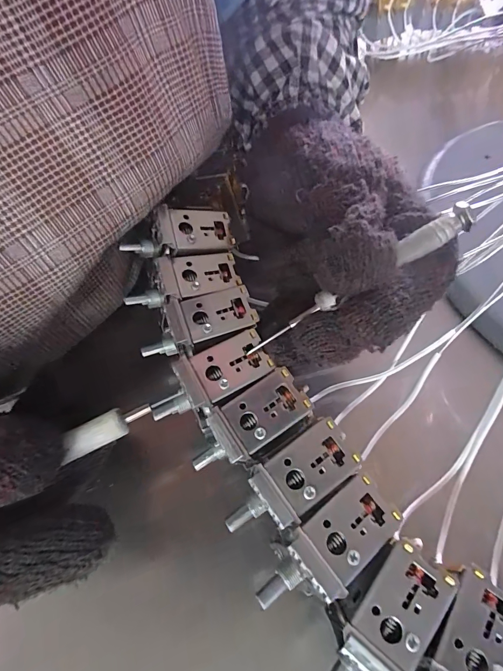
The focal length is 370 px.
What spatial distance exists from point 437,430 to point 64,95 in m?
0.27

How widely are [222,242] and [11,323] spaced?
0.10m

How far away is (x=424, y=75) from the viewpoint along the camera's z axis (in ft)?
1.46

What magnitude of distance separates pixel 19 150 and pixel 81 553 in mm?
138

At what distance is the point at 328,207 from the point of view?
14.1 centimetres

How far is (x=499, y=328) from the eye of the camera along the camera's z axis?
0.734 ft

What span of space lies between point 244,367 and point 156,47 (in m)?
0.13

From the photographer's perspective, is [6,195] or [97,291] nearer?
[6,195]

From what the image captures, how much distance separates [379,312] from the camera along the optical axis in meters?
0.12

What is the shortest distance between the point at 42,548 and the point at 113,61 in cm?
16.8

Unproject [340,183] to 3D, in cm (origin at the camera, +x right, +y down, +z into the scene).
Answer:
(3.4, -5.8, 14.1)

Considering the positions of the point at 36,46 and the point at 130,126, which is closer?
the point at 36,46

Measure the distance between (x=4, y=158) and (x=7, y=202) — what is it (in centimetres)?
1.4

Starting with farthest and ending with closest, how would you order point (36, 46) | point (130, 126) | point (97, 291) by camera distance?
point (97, 291) → point (130, 126) → point (36, 46)

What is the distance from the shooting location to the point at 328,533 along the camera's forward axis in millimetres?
121

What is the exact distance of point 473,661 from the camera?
10.7 centimetres

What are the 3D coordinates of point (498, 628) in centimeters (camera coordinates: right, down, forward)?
(7.6, 9.0, 11.0)

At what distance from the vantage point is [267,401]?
5.75 inches

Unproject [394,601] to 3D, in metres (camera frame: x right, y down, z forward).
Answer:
(0.045, 0.084, 0.113)

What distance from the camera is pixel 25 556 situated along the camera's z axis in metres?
0.12

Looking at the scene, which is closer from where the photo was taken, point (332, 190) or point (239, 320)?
point (332, 190)

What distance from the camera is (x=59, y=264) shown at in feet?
0.48

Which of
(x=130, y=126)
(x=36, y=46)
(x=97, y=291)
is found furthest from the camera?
(x=97, y=291)
